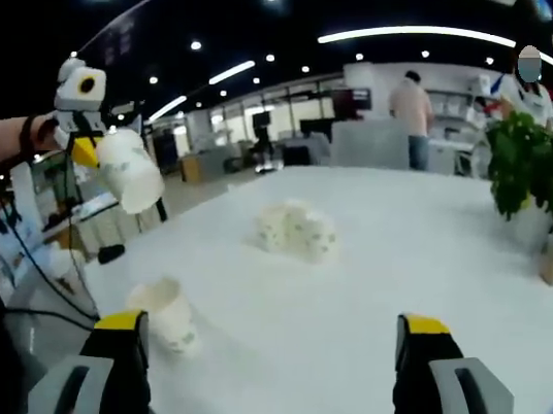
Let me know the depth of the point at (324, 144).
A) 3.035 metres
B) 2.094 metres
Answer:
A
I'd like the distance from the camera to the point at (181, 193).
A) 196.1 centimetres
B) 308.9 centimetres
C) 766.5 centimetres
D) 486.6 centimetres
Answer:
D
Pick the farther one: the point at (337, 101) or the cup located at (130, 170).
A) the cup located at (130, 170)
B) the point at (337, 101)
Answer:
B
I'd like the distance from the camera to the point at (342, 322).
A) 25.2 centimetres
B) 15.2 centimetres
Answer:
A
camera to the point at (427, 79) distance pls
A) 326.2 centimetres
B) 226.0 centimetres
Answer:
A
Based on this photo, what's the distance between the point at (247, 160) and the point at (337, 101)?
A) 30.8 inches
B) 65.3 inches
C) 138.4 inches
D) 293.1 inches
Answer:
C
